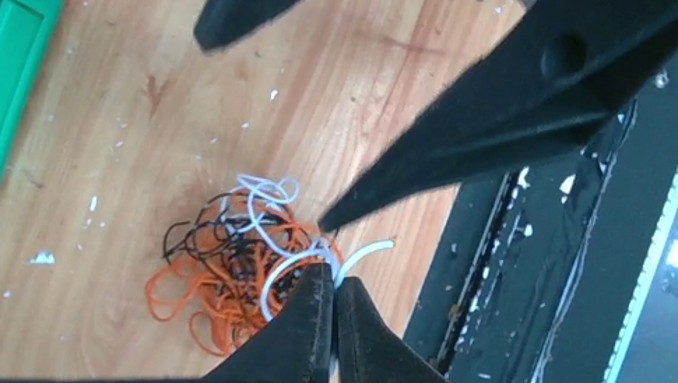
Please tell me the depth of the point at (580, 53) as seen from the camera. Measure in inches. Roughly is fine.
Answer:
5 inches.
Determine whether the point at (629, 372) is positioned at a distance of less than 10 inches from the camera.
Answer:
No.
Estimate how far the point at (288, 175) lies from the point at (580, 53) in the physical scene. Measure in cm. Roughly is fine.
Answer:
28 centimeters.
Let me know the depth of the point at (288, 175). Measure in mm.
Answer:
380 millimeters.
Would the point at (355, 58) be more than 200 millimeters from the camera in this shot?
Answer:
Yes.
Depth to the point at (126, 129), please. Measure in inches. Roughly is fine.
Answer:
14 inches.
